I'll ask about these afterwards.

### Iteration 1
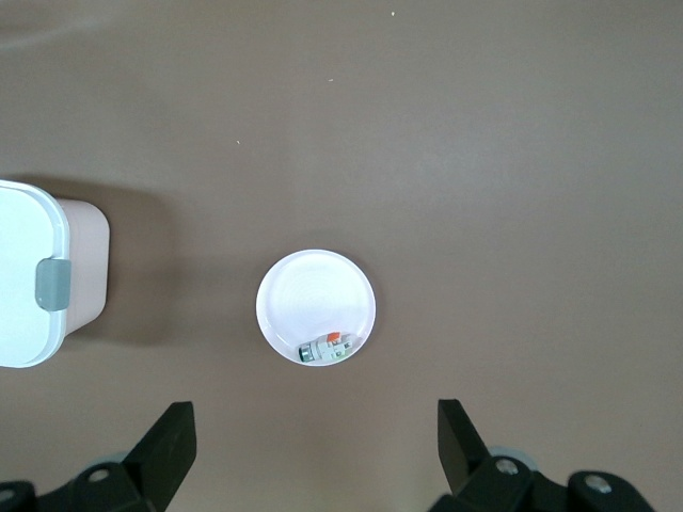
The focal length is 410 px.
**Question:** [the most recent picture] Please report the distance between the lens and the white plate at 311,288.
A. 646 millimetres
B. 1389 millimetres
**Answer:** A. 646 millimetres

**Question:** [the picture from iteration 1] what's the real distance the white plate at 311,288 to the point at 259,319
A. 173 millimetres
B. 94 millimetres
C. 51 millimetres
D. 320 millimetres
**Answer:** B. 94 millimetres


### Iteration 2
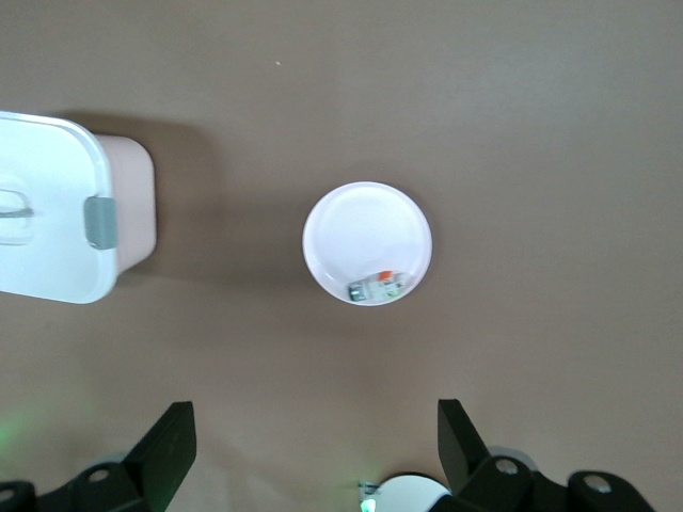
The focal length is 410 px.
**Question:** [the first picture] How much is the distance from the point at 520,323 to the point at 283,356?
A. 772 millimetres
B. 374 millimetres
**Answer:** B. 374 millimetres

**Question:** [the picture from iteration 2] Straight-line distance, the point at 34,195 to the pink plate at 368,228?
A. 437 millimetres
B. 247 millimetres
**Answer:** A. 437 millimetres


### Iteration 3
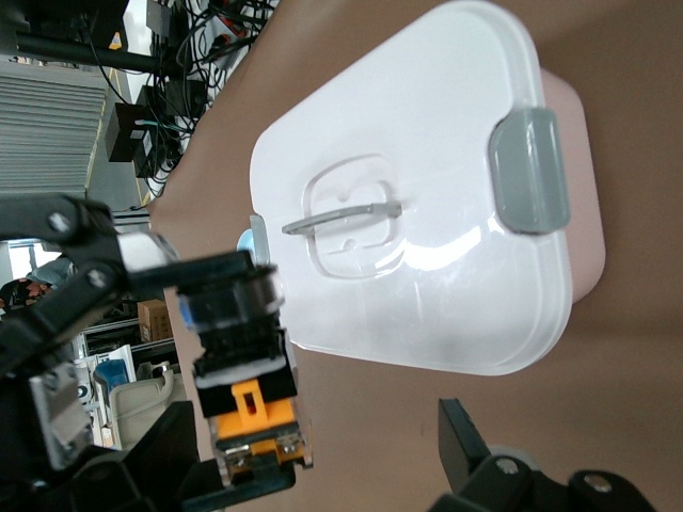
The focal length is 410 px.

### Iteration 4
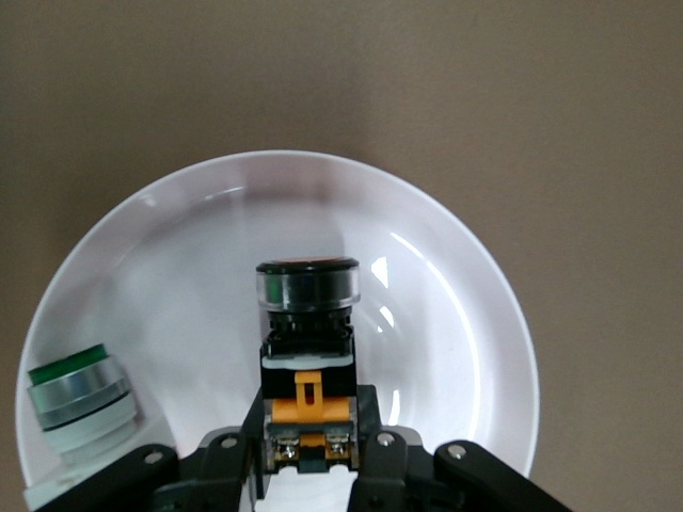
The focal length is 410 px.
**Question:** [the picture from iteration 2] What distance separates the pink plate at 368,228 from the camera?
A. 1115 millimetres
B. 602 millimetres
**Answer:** B. 602 millimetres

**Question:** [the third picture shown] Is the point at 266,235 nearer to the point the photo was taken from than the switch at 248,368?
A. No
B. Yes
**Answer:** A. No


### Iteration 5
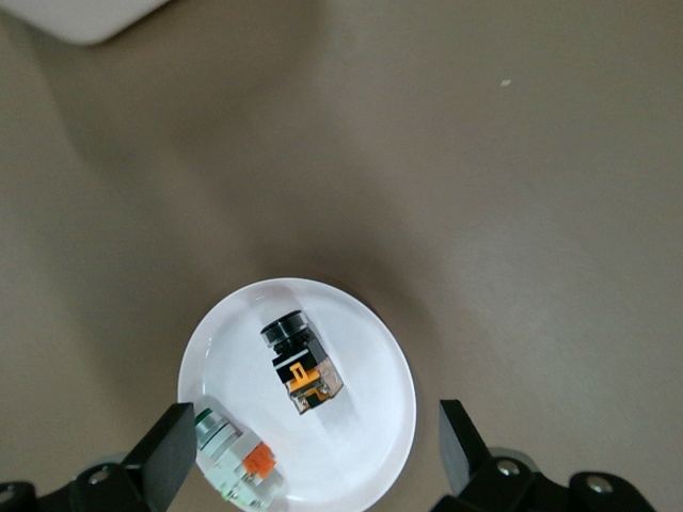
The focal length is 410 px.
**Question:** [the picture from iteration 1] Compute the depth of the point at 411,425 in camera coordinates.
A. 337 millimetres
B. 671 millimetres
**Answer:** B. 671 millimetres

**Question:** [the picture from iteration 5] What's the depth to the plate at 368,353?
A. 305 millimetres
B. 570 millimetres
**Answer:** A. 305 millimetres


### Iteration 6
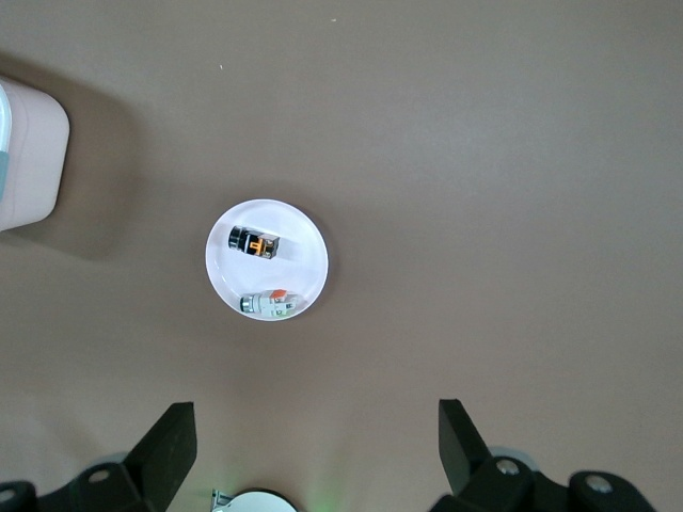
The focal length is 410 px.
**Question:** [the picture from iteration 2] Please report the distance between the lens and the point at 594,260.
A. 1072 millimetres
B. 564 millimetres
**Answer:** B. 564 millimetres

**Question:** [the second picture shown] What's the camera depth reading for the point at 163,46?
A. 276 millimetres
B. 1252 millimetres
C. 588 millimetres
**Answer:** C. 588 millimetres

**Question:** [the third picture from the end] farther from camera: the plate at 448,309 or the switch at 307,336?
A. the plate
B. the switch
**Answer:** A. the plate

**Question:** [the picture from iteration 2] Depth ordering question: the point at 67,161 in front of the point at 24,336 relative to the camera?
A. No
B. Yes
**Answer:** B. Yes

